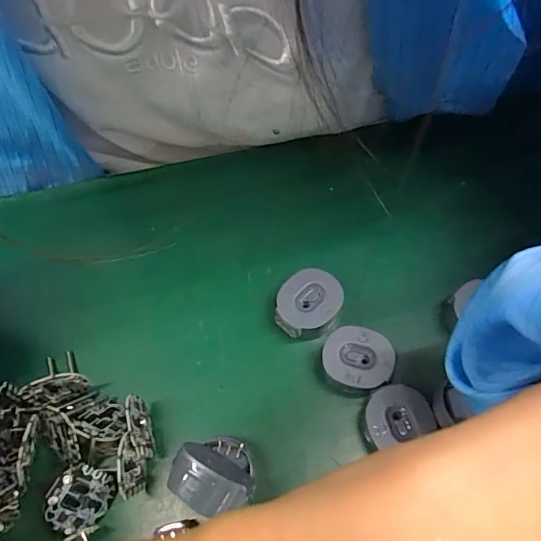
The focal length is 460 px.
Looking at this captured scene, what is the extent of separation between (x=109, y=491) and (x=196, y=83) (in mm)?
172

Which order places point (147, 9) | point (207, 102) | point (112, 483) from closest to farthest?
point (112, 483) → point (147, 9) → point (207, 102)

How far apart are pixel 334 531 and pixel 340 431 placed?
10.5cm

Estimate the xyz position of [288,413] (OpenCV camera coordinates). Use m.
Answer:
(0.008, 0.059, 0.180)

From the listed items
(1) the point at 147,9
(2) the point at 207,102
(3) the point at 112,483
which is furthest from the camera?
(2) the point at 207,102

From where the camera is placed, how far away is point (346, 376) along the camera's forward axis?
172 mm

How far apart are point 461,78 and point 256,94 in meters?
0.083

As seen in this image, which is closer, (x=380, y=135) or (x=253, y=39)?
(x=253, y=39)

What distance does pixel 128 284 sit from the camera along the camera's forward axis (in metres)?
0.216

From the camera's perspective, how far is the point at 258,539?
2.99 inches

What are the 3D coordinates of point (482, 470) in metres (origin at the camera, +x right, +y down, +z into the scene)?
(0.036, 0.033, 0.071)

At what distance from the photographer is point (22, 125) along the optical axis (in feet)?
0.694

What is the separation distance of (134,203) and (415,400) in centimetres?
16.4

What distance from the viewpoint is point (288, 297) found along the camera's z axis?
0.191 meters

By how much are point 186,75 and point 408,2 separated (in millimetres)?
94

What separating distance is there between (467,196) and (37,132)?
0.639ft

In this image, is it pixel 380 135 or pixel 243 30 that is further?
pixel 380 135

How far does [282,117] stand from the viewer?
8.68 inches

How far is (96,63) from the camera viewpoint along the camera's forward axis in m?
0.204

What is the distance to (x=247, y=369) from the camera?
19.1cm

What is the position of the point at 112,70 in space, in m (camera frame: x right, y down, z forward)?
(-0.064, -0.080, 0.208)

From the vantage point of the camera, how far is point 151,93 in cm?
22.0

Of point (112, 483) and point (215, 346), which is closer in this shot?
point (112, 483)
